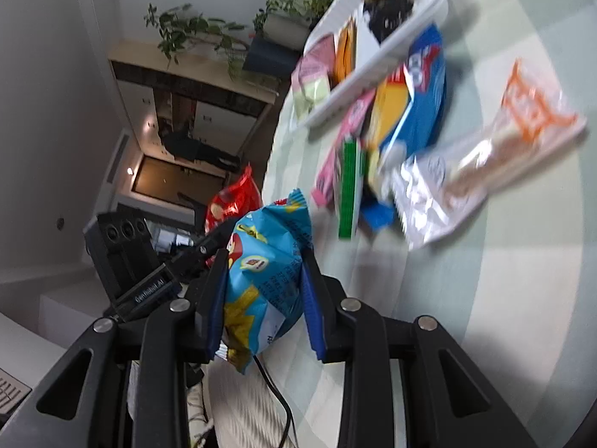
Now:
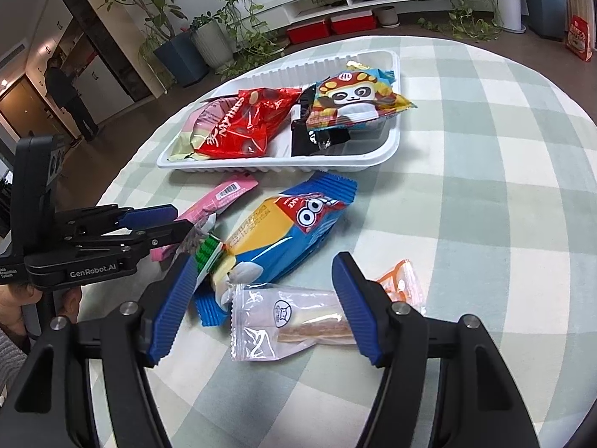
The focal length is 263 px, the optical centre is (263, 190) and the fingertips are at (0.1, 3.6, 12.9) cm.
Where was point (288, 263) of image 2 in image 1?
[428, 132]
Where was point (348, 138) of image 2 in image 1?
[412, 3]
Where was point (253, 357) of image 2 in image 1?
[430, 237]
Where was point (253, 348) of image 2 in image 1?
[428, 227]
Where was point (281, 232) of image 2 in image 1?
[403, 103]
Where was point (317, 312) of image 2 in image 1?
[468, 152]
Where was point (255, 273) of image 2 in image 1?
[401, 151]
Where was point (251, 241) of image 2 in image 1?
[384, 127]
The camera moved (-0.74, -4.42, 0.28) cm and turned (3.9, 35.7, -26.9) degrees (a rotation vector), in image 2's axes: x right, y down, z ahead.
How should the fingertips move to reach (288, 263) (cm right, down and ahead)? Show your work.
Match in image 1: (428, 132)
Lens distortion: large, but it has little effect on this depth
Corrected for the turn = (428, 132) rotated by (-3.9, -35.7, 26.9) degrees = (254, 191)
Disparity in y = 191 - 263 = -72 px
Pixels from centre = 191 - 190 = 1 px
Depth = (focal length * move down - pixels from centre * move ahead) / disparity = (263 * (-4.42) - 1 * 0.28) / (-72) = (-1162.46 - 0.28) / (-72) = -1162.74 / (-72) = 16.1 cm
Right of the camera = (x - centre x) * depth / focal length = (288 - 263) * 16.1 / 263 = 1.5 cm
Down from the camera = (y - centre y) * depth / focal length = (263 - 190) * 16.1 / 263 = 4.5 cm
From the fingertips = (right, down, depth) - fingertips = (1.5, 4.5, 16.1) - (0.1, 3.6, 12.9) = (1.4, 0.9, 3.2) cm
Between the fingers? no
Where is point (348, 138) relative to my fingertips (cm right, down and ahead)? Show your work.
Match in image 1: (412, 3)
Lens distortion: too large to triangulate
Depth by eye ≈ 19.5 cm
Right of the camera ≈ 6.6 cm
Down from the camera ≈ -4.0 cm
From the fingertips = (right, down, depth) - fingertips = (6.6, -4.0, 19.5) - (0.1, 3.6, 12.9) = (6.5, -7.6, 6.6) cm
Between the fingers? no
